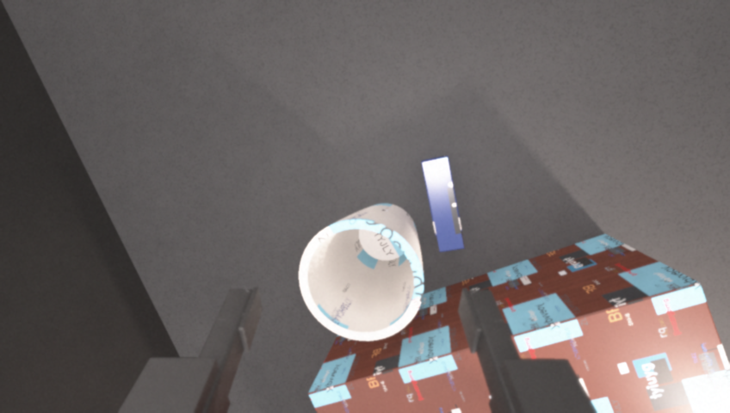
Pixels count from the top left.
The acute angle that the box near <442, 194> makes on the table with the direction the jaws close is 77 degrees.
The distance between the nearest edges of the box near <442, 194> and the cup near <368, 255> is 1.4 cm.
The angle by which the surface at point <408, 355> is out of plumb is 0 degrees.
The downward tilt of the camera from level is 75 degrees.
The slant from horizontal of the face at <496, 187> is 0 degrees.
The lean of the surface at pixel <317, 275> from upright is 3 degrees.
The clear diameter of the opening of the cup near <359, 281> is 6.3 cm.
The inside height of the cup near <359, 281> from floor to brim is 10.8 cm.
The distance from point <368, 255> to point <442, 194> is 8.8 cm.
